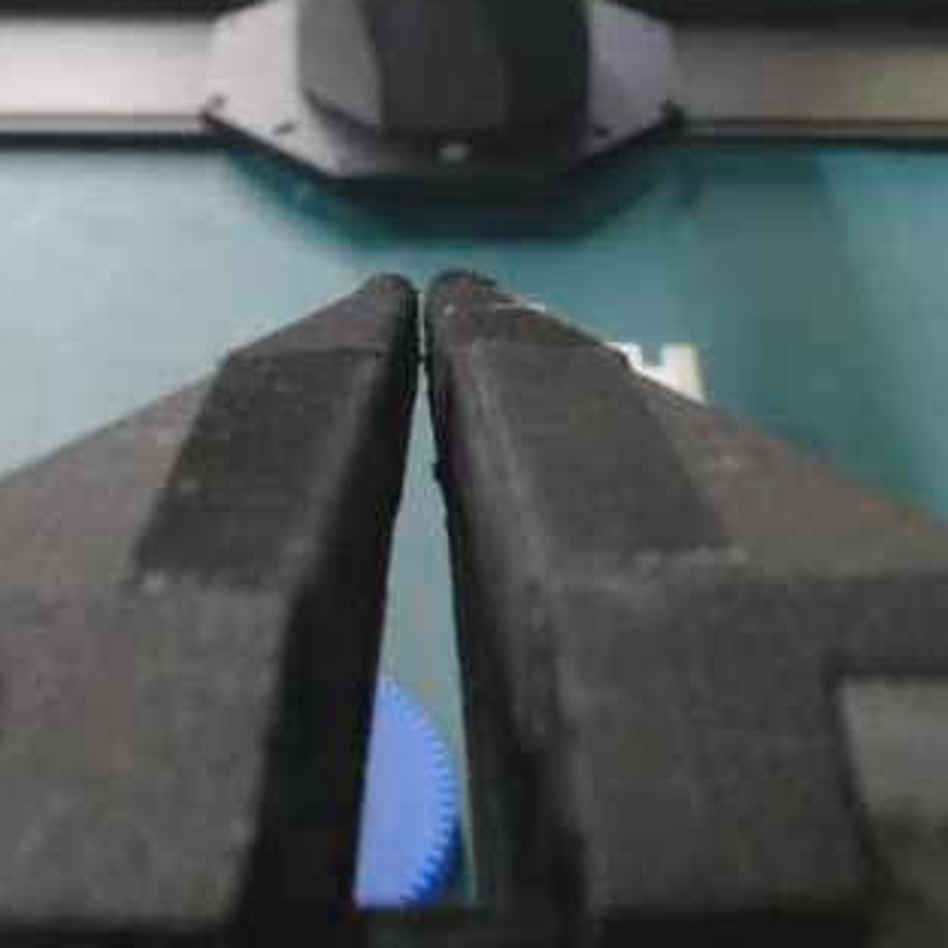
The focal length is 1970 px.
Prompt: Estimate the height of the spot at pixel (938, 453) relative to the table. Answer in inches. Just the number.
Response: 0.0

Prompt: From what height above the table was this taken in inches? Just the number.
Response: 14.4

